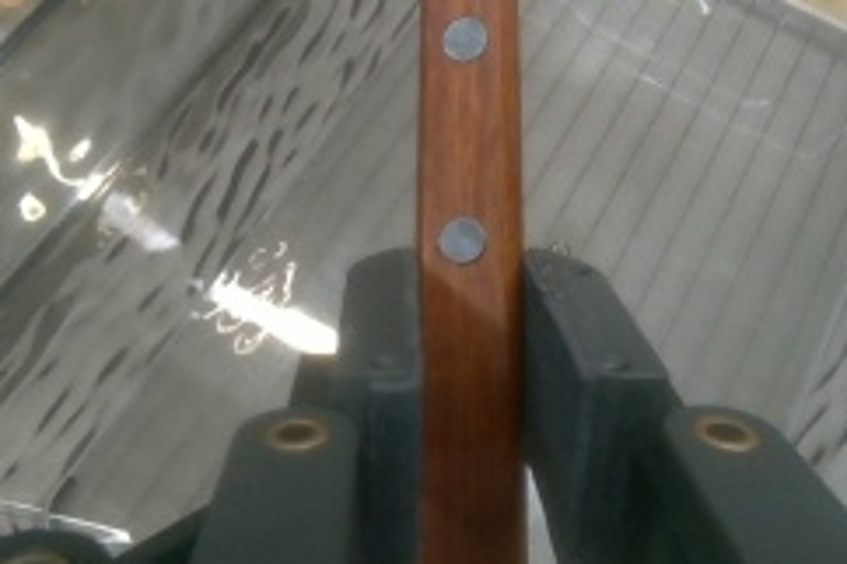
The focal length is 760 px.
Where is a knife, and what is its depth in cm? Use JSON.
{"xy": [467, 155], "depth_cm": 8.6}
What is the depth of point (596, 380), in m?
0.07
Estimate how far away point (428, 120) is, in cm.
8.7
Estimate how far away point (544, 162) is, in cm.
22.3
